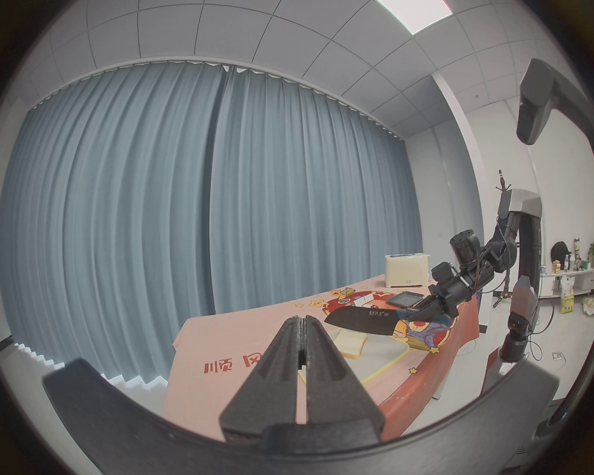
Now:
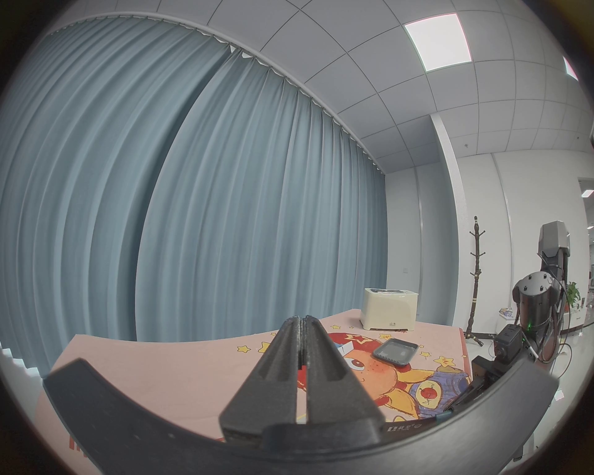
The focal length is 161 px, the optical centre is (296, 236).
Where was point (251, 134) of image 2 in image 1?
[269, 142]
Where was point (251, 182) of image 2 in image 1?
[280, 184]
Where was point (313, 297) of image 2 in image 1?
[350, 269]
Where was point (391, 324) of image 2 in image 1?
[407, 281]
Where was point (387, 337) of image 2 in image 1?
[402, 291]
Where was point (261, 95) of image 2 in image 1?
[267, 103]
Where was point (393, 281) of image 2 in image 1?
[428, 246]
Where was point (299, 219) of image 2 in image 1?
[326, 204]
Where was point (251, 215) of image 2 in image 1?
[286, 211]
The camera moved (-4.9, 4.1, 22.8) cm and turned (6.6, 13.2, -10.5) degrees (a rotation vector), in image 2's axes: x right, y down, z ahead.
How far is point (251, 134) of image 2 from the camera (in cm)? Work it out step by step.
Same point in image 1: (269, 142)
Lens distortion: too large to triangulate
Depth by eye: about 104.1 cm
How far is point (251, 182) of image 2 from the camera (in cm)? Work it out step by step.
Same point in image 1: (280, 184)
Lens distortion: small
Without the rotation = (280, 184) rotated by (-6.6, -13.2, 10.5) degrees = (251, 197)
Disparity in y = 197 - 182 = 15 px
Pixels from centre = 197 - 236 = -39 px
Depth = (focal length * move down - pixels from centre * move ahead) / disparity = (161 * 4.1 - (-39) * 22.8) / 15 = (660.1 - (-889.2)) / 15 = 1549.3 / 15 = 103.3 cm
